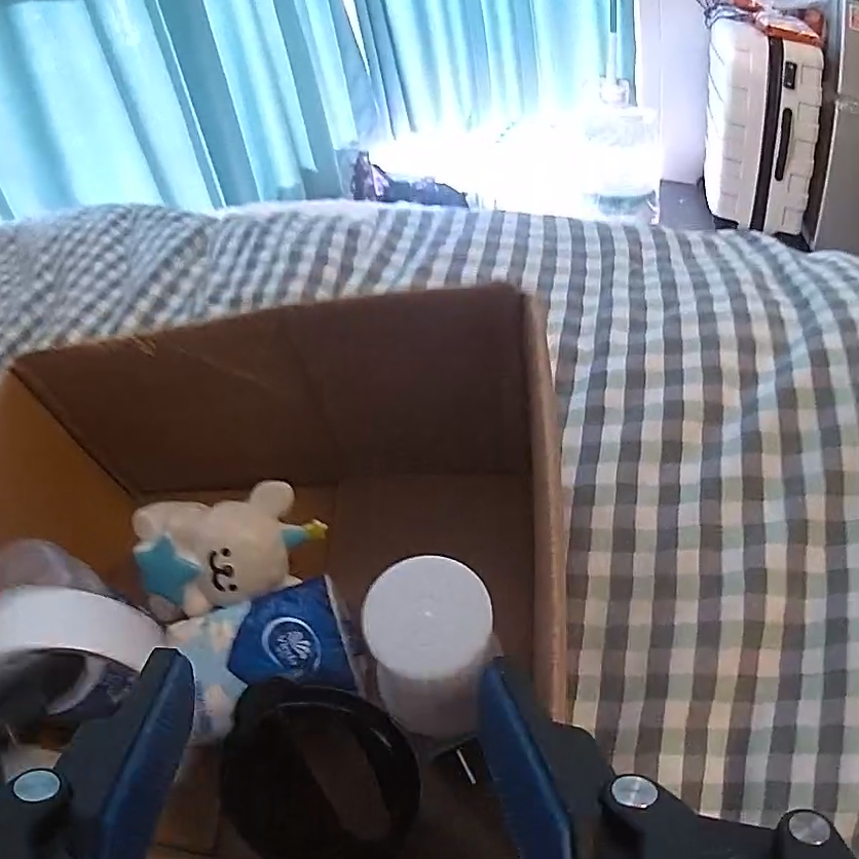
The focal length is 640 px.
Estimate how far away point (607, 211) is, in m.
1.336
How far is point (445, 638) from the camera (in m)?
0.147
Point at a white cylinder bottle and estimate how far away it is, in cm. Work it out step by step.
Position in the image: (431, 635)
Edge pixels: (374, 670), (494, 635)
Size in the image = sqrt((494 - 374)^2 + (670 - 635)^2) = 125 px
Physical size ≈ 3.0 cm
Depth = focal length * physical size / size in the image = 640 * 3.0 / 125 = 15.4 cm
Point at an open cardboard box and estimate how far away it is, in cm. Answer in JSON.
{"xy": [544, 481], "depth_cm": 15.6}
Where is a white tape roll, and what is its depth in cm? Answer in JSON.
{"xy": [50, 635], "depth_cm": 17.9}
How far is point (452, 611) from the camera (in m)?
0.149
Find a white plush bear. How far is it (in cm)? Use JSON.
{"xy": [225, 553], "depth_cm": 24.6}
